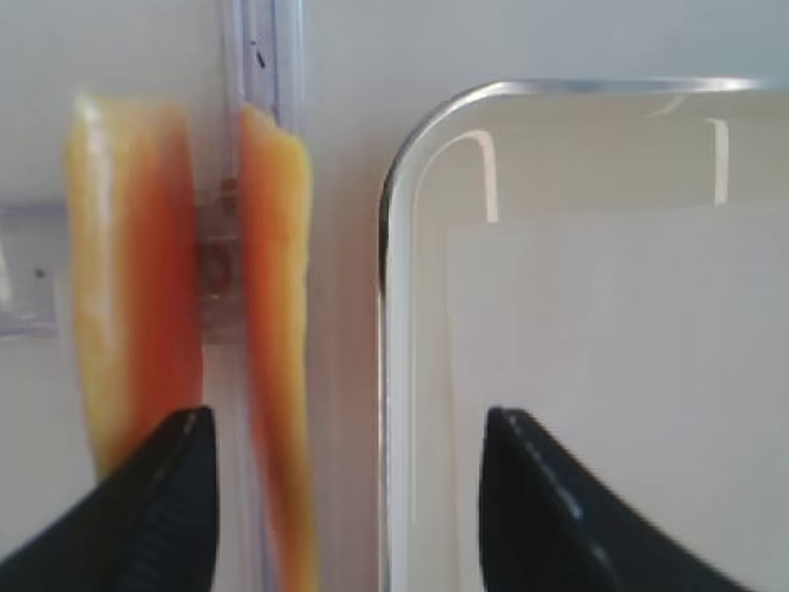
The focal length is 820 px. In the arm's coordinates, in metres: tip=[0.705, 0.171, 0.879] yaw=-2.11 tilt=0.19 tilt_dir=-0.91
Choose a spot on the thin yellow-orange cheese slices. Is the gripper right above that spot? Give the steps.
Thin yellow-orange cheese slices: pixel (277, 388)
Spot straight below the gripper: (320, 291)
Offset right in the picture ≈ -0.011 m
Offset up in the picture ≈ 0.009 m, after correcting for the viewing angle (in raw pixels, the point is below the landing spot)
Picture right, in the arm's axes = (cos(yaw), sin(yaw)) = (cos(-2.11), sin(-2.11)) = (-0.513, -0.858)
Picture up, in the arm's axes = (-sin(yaw), cos(yaw)) = (0.858, -0.513)
Move = offset right × picture right + offset up × picture up = -0.011 × (-0.513, -0.858) + 0.009 × (0.858, -0.513) = (0.013, 0.005) m
Target = tip + move = (0.705, 0.171) + (0.013, 0.005) = (0.718, 0.176) m
Distance to move = √(0.013² + 0.005²) = 0.014 m
Lined up (within 0.02 m)? 0.014 < 0.02, so yes
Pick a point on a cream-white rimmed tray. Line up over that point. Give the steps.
Cream-white rimmed tray: pixel (386, 388)
Spot straight below the gripper: (320, 291)
Offset right in the picture ≈ 0.017 m
Offset up in the picture ≈ -0.026 m
Picture right, in the arm's axes = (cos(yaw), sin(yaw)) = (cos(-2.11), sin(-2.11)) = (-0.513, -0.858)
Picture up, in the arm's axes = (-sin(yaw), cos(yaw)) = (0.858, -0.513)
Move = offset right × picture right + offset up × picture up = 0.017 × (-0.513, -0.858) + (-0.026) × (0.858, -0.513) = (-0.031, -0.001) m
Target = tip + move = (0.705, 0.171) + (-0.031, -0.001) = (0.674, 0.170) m
Distance to move = √((-0.031)² + (-0.001)²) = 0.031 m
Lined up before the move (within 0.02 m)? 0.031 ≥ 0.02, so no
